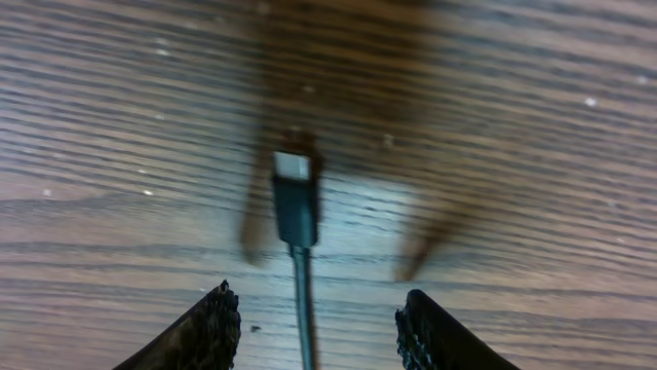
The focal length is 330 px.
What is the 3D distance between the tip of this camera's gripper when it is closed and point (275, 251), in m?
0.022

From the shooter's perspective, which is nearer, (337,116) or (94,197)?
(337,116)

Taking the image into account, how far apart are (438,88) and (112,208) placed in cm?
9.8

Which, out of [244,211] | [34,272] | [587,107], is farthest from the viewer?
[34,272]

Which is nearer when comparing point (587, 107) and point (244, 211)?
point (587, 107)

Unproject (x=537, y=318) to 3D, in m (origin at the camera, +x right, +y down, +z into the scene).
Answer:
(0.069, 0.044, 0.108)

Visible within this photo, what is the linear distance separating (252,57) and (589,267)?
0.108 meters

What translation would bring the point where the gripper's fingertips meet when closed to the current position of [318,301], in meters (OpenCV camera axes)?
(-0.002, 0.006, 0.019)

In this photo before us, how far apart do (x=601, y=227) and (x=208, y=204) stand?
107 mm

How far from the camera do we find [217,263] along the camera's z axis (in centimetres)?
10.9

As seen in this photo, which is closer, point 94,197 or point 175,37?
point 175,37

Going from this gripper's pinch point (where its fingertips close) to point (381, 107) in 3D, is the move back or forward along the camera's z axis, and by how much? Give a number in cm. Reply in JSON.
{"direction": "back", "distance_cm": 1.9}

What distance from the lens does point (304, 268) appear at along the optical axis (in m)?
0.105

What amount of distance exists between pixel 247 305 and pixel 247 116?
72 mm

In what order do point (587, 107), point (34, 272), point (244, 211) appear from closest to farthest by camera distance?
1. point (587, 107)
2. point (244, 211)
3. point (34, 272)

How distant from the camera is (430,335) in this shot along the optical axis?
0.073 meters

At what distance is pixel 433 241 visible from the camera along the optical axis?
95 mm

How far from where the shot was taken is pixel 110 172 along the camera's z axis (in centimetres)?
9.3

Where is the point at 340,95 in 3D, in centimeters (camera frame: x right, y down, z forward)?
(0.3, -2.0, 7.5)

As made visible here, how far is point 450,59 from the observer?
69 mm

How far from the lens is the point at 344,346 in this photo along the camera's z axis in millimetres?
126

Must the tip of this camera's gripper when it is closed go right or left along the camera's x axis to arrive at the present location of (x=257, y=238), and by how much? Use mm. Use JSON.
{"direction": "left", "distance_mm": 21}

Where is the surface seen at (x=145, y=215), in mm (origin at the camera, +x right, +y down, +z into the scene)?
(-55, 10, 100)

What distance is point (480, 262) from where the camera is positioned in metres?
0.097

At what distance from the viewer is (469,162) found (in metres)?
0.081

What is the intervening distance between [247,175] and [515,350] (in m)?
0.112
